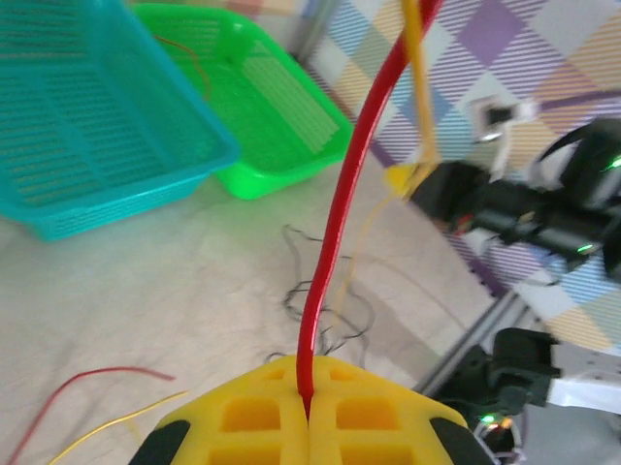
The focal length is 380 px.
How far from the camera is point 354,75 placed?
34.92 inches

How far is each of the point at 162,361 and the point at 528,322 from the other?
0.672m

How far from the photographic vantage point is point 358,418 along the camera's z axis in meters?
0.073

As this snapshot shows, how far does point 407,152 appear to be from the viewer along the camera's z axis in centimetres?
85.3

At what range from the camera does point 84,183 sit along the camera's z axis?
0.469m

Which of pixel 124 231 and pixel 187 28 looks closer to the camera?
pixel 124 231

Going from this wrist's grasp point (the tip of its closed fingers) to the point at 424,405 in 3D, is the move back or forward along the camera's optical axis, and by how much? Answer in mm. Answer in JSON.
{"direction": "back", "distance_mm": 26}

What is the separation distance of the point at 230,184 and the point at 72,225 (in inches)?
8.42

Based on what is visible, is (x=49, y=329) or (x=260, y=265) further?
(x=260, y=265)

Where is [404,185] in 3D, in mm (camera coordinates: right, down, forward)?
(99, -48, 380)

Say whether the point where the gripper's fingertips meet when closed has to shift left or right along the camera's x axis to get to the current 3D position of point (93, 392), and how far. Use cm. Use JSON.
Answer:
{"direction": "left", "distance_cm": 20.0}

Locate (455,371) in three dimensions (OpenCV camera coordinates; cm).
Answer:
(22.5, 20.7, 56.7)

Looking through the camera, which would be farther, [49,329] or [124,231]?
[124,231]

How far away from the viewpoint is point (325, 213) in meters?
0.645

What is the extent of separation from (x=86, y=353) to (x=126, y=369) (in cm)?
4.1

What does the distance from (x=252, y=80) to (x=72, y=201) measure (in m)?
0.489

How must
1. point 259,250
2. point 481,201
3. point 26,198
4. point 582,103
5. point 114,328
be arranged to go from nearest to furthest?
point 481,201 → point 114,328 → point 26,198 → point 259,250 → point 582,103

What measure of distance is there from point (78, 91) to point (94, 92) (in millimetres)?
22

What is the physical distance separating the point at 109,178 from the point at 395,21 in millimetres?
646

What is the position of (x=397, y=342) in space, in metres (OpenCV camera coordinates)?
(0.135, 0.160, 0.558)

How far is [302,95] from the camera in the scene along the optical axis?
0.683m

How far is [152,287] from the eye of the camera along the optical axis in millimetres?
439

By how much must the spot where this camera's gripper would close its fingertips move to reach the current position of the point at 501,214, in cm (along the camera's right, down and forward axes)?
(17.9, -5.3, 25.4)

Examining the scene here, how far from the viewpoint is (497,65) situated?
26.74 inches

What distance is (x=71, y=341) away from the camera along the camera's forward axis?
0.371 m

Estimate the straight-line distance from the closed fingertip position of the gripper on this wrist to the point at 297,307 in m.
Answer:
0.426

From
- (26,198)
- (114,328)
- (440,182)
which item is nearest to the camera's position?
(440,182)
